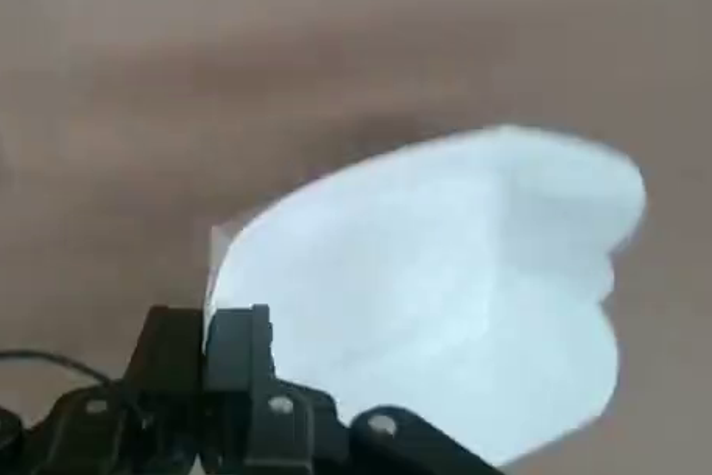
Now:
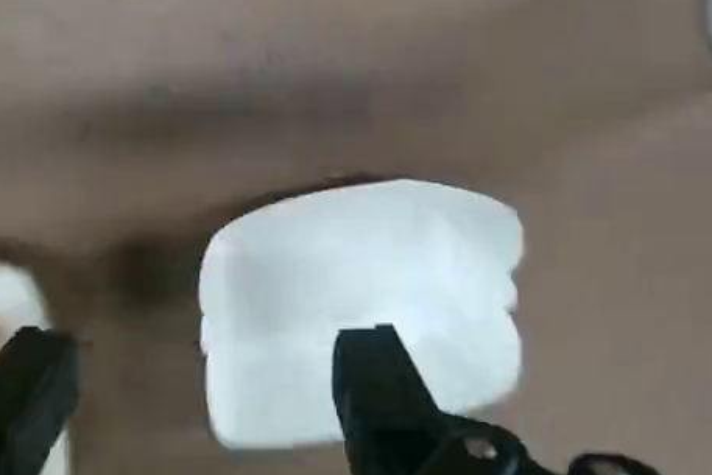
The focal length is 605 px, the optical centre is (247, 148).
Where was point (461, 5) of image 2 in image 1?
out of view
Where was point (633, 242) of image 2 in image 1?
[503, 15]
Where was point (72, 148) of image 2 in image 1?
out of view
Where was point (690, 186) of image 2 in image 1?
out of view
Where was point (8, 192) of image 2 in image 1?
out of view
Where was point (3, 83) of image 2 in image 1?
out of view
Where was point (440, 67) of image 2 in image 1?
out of view
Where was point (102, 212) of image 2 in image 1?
out of view
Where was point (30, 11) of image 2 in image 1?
out of view
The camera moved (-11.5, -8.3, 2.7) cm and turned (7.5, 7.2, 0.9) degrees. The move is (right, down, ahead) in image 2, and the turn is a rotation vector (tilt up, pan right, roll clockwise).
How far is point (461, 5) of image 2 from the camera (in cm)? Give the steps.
Same point in image 1: out of view, so can't triangulate
Depth ≈ 29.1 cm
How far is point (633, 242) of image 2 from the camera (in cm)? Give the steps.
Same point in image 1: (503, 15)
Lens distortion: small
Without the rotation = (503, 15) rotated by (-7.5, -7.2, -0.9) degrees = (412, 97)
Disparity in x = 412 - 633 = -221 px
Pixels from centre = 412 - 247 = 165 px
Depth = (focal length * move right - pixels from centre * move ahead) / disparity = (605 * (-11.5) - 165 * 2.7) / (-221) = (-6957.5 - 445.5) / (-221) = -7403 / (-221) = 33.5 cm
